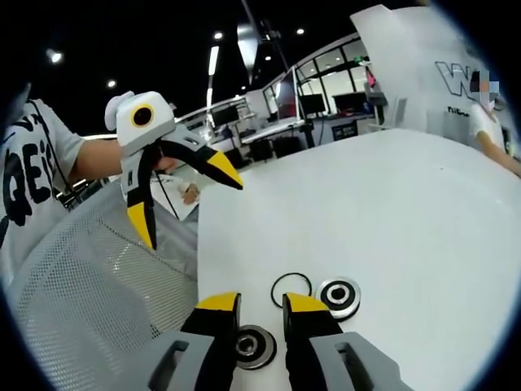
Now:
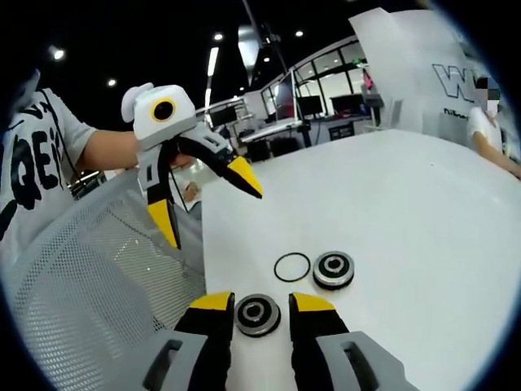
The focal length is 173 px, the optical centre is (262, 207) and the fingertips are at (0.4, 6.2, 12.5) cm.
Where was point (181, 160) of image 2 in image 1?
[165, 163]
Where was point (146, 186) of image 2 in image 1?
[127, 191]
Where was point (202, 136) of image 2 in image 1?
[182, 137]
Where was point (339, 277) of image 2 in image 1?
[344, 309]
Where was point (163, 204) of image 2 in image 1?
[140, 207]
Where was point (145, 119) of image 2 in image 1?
[126, 125]
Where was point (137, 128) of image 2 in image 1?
[119, 135]
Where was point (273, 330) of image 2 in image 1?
[270, 362]
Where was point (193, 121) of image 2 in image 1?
[172, 124]
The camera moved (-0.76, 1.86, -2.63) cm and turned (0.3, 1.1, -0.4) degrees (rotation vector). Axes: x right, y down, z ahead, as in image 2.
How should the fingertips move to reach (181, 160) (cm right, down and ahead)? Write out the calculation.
Same point in image 1: (165, 163)
Lens distortion: too large to triangulate
Depth by eye ≈ 21.9 cm
Right of the camera ≈ -11.3 cm
Down from the camera ≈ -6.6 cm
Offset = (right, down, depth) - fingertips = (-11.3, -6.6, 21.9) - (0.4, 6.2, 12.5) = (-11.7, -12.8, 9.4) cm
If I closed now, would that point be between the fingertips? no
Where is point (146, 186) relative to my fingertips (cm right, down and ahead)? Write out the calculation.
Same point in image 1: (127, 191)
Lens distortion: too large to triangulate
Depth by eye ≈ 14.8 cm
Right of the camera ≈ -11.8 cm
Down from the camera ≈ -2.1 cm
Offset = (right, down, depth) - fingertips = (-11.8, -2.1, 14.8) - (0.4, 6.2, 12.5) = (-12.2, -8.3, 2.3) cm
If I closed now, would that point be between the fingertips? no
